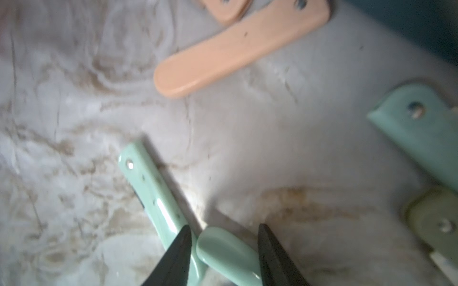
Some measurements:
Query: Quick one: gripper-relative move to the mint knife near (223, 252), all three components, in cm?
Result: left 0.2 cm, then down 1.0 cm, then back 0.4 cm
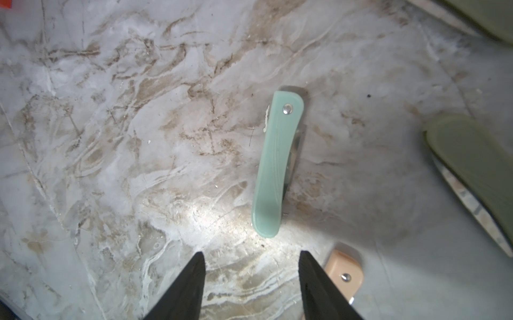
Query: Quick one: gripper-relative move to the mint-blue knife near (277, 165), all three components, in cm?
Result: right 1.7 cm, then up 2.5 cm, then forward 5.4 cm
